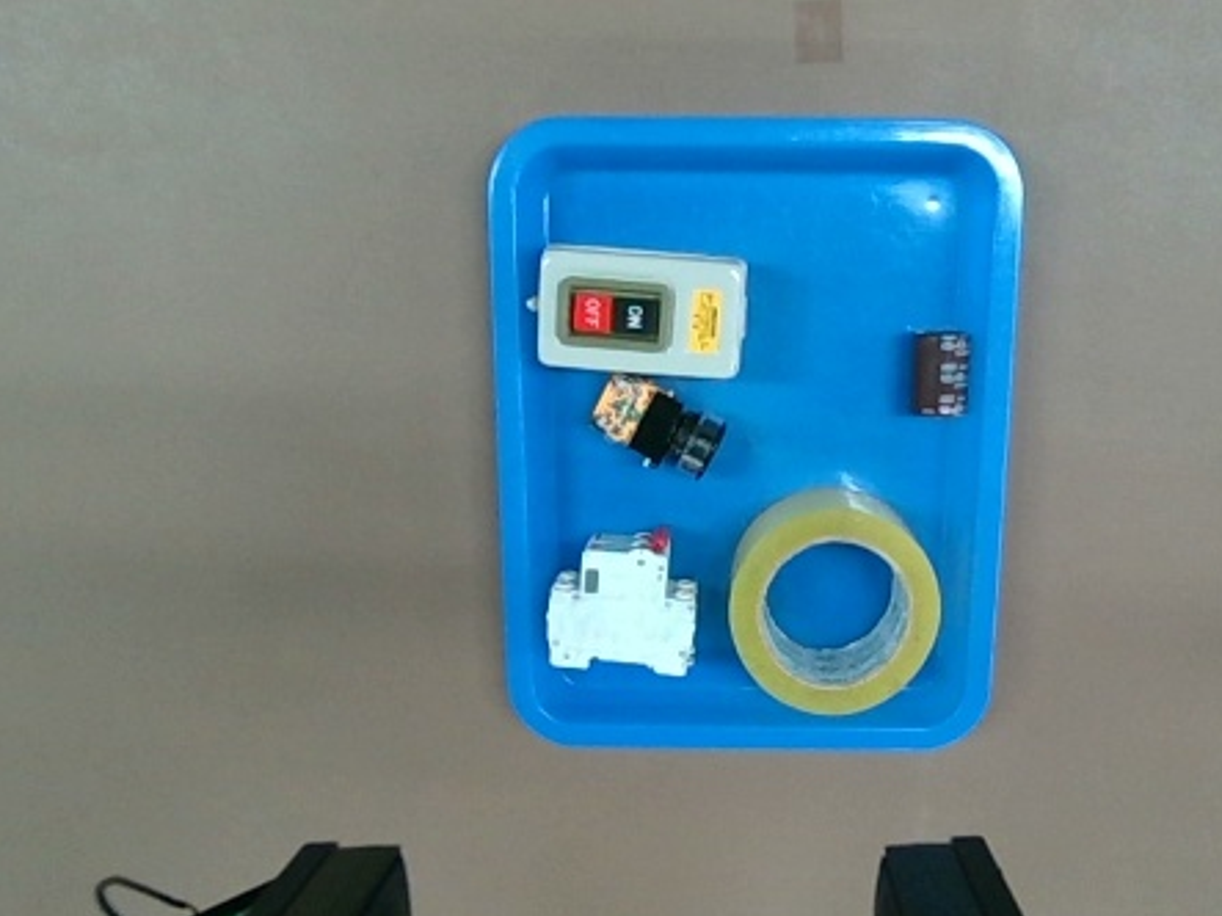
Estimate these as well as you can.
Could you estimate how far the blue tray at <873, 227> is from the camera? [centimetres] Roughly 55.3 centimetres from the viewpoint.
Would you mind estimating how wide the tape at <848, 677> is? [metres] Something like 0.108 metres.
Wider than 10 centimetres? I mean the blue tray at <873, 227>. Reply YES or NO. YES
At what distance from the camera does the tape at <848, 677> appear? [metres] I'd estimate 0.574 metres.
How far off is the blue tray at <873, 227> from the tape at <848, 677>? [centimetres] That's roughly 23.7 centimetres.
